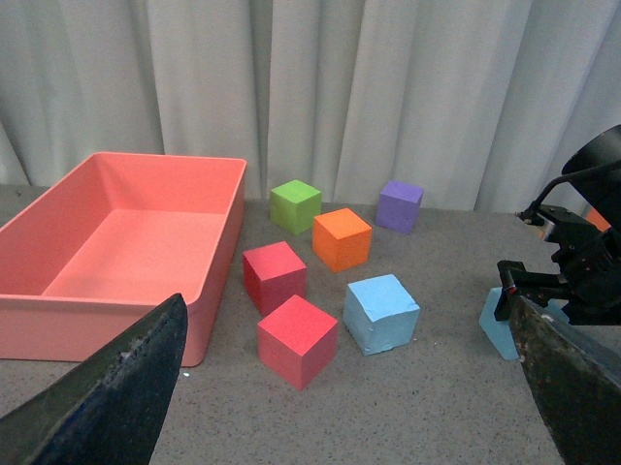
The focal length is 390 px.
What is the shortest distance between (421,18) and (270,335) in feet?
1.653

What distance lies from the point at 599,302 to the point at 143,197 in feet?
2.077

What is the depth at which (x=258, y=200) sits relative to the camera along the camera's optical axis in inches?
28.50

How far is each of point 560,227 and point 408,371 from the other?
210 millimetres

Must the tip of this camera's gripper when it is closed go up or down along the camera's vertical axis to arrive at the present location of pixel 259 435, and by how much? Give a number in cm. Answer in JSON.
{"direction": "down", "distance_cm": 16.2}

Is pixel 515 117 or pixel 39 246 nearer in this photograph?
pixel 39 246

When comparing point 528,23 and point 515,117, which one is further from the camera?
point 515,117

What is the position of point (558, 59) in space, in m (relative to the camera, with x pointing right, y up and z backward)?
(0.377, 0.271, -0.582)

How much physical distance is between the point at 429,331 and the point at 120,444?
445 mm

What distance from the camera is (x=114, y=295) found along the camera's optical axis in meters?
0.492

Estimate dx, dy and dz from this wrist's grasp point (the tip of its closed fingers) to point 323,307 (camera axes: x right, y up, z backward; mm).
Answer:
(7, -70, -394)

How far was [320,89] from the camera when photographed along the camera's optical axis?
0.628 metres

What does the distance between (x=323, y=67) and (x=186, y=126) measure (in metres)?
0.251

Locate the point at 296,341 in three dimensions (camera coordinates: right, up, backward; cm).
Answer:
(-1.3, -9.9, -37.2)

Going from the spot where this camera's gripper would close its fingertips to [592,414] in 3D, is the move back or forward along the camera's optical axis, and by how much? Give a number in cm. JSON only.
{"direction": "back", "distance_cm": 2.7}

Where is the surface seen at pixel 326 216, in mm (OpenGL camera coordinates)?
(24, 32, -566)

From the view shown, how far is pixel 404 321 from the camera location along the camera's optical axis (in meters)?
0.423

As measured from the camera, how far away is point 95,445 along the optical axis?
0.211 feet

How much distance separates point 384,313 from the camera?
0.408m

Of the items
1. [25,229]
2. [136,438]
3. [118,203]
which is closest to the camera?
[136,438]

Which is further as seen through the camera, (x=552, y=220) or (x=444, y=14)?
(x=444, y=14)

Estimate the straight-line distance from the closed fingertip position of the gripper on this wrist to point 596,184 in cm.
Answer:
29.9

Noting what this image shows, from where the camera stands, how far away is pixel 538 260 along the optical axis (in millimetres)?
611

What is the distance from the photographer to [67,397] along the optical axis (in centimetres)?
6.4

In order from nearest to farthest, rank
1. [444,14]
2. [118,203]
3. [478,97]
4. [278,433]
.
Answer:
[278,433], [444,14], [478,97], [118,203]

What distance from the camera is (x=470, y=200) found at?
725 millimetres

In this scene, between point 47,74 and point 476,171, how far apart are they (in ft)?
2.461
